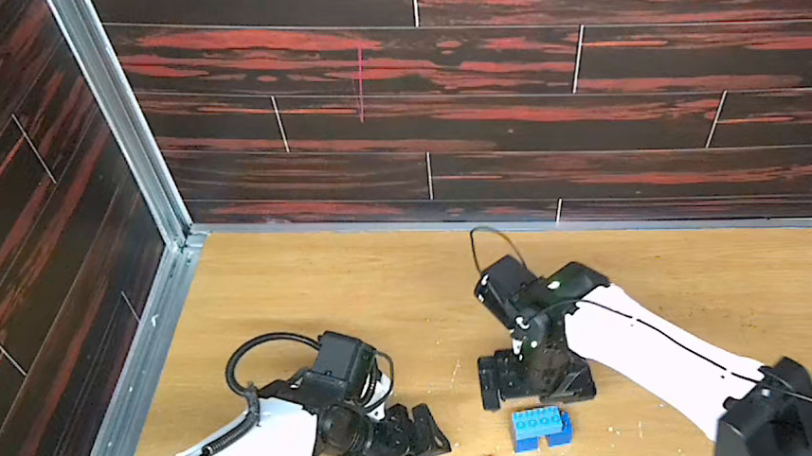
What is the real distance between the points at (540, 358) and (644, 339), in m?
0.164
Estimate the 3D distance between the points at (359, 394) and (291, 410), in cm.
13.3
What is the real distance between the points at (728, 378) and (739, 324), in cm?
57.4
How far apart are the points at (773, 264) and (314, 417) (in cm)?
85.6
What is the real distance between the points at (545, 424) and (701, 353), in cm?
37.4
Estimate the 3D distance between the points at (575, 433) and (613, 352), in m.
0.364
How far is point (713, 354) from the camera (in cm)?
58.5
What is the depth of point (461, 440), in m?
0.967
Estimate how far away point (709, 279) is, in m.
1.152
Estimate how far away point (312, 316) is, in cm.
110.5
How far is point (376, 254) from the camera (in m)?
1.185
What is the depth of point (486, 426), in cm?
98.0
